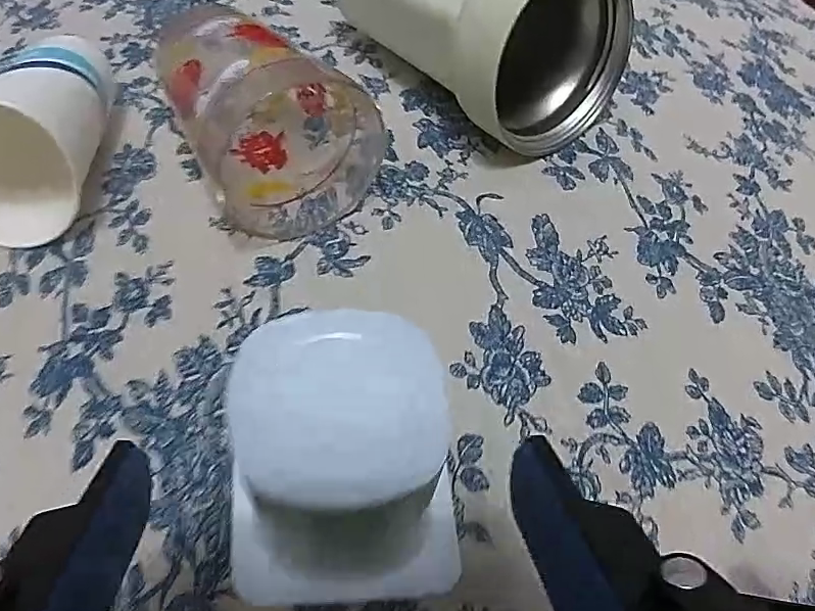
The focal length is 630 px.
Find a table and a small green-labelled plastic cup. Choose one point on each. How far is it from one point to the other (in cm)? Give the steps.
Table: at (794, 256), depth ≈ 22.8 cm
Small green-labelled plastic cup: at (339, 441), depth ≈ 11.9 cm
Gap across the image ≈ 21.1 cm
Depth gap = 22.8 − 11.9 = 10.9 cm
Distance = √(gap across the image² + depth gap²) = √(21.1² + 10.9²) = 23.7 cm
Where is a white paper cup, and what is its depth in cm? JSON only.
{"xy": [17, 157], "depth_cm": 21.4}
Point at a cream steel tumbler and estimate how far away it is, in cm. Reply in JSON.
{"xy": [487, 33], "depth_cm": 21.5}
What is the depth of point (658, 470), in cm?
17.4
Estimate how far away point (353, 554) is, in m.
0.160
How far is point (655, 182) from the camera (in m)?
0.253
